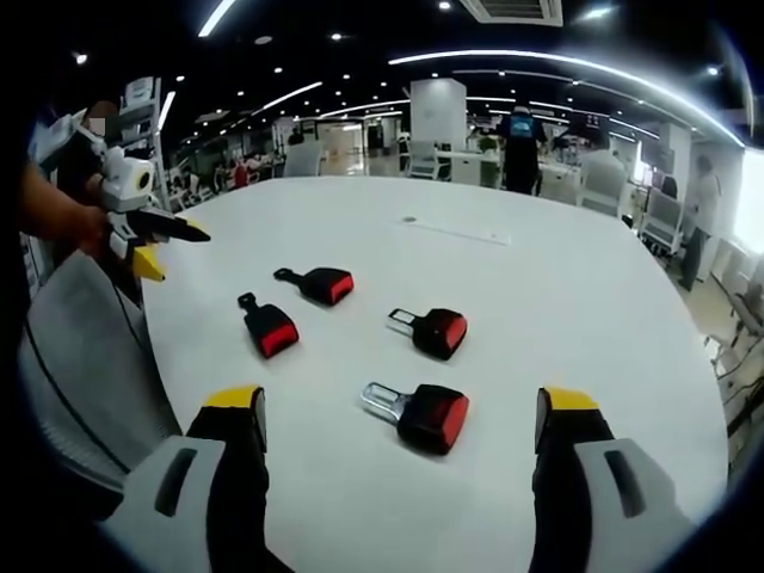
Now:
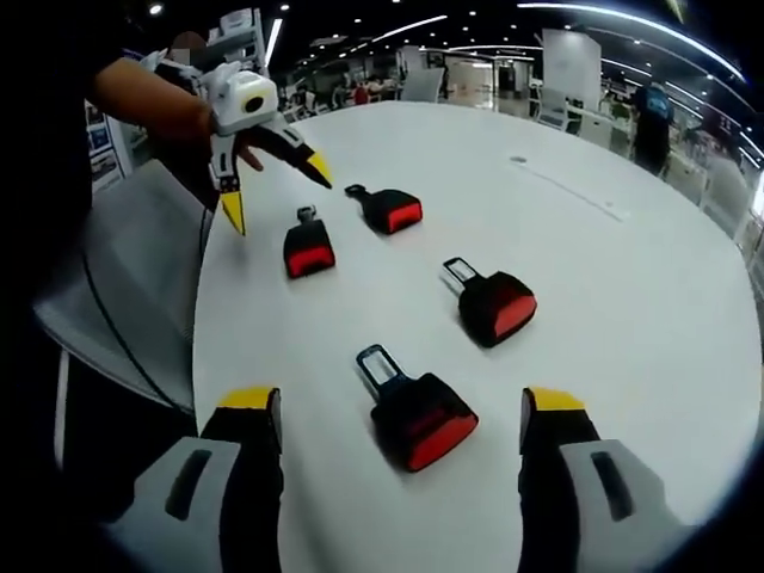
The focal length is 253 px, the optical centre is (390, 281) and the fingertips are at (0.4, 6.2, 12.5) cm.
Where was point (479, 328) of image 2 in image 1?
[435, 350]
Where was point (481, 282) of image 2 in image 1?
[422, 320]
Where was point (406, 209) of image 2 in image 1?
[342, 282]
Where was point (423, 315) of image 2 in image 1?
[389, 355]
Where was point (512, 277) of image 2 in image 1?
[443, 309]
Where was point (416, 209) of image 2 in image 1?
[348, 280]
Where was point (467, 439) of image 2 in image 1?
[465, 418]
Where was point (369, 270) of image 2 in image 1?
[329, 335]
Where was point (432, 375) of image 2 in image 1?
[424, 385]
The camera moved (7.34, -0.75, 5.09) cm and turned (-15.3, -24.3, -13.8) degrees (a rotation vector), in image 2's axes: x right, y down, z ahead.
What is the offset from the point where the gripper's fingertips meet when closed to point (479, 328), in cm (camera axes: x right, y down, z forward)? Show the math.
In image 1: (435, 350)
Lens distortion: small
With the camera's turn undone = (435, 350) rotated by (15.3, 24.3, 13.8) degrees = (544, 310)
Parallax in x = 544 - 479 = 65 px
Pixels from centre = 544 - 390 = 154 px
Depth = (focal length * move right - pixels from centre * move ahead) / parallax = (253 * 7.34 - 154 * 5.09) / 65 = (1857.02 - 783.86) / 65 = 1073.16 / 65 = 16.5 cm
Right of the camera: about 6.2 cm
Down from the camera: about 3.3 cm
From the fingertips = (right, down, depth) - fingertips = (6.2, 3.3, 16.5) - (0.4, 6.2, 12.5) = (5.8, -2.9, 4.0) cm
Would the fingertips close on that exact spot? no
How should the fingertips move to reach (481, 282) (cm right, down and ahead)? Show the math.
In image 1: (422, 320)
Lens distortion: small
With the camera's turn undone = (422, 320) rotated by (15.3, 24.3, 13.8) degrees = (540, 274)
Parallax in x = 540 - 481 = 59 px
Pixels from centre = 540 - 390 = 150 px
Depth = (focal length * move right - pixels from centre * move ahead) / parallax = (253 * 7.34 - 150 * 5.09) / 59 = (1857.02 - 763.5) / 59 = 1093.52 / 59 = 18.5 cm
Right of the camera: about 7.0 cm
Down from the camera: about 0.1 cm
From the fingertips = (right, down, depth) - fingertips = (7.0, 0.1, 18.5) - (0.4, 6.2, 12.5) = (6.6, -6.1, 6.0) cm
Would the fingertips close on that exact spot? no
